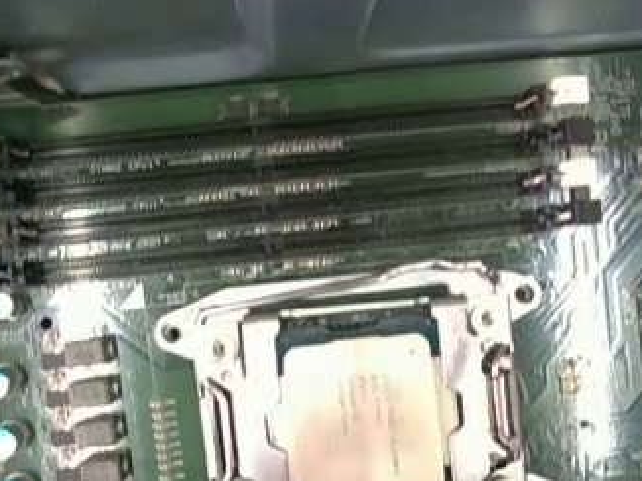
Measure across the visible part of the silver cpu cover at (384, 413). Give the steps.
True span ≈ 8.2 cm
Opposite edges: (205, 437), (517, 397)
Span in pixels = √((517 − 205)² + (437 − 397)²) = 315 px
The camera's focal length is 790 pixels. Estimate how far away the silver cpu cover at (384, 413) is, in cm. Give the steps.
Depth = focal length × true span / span in pixels = 790 × 8.2 / 315 = 20.6 cm
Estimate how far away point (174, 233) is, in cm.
20.2
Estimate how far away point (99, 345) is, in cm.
19.7
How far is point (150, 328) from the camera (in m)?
0.20
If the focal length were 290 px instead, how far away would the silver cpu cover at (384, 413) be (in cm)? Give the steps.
Depth = focal length × true span / span in pixels = 290 × 8.2 / 315 = 7.5 cm
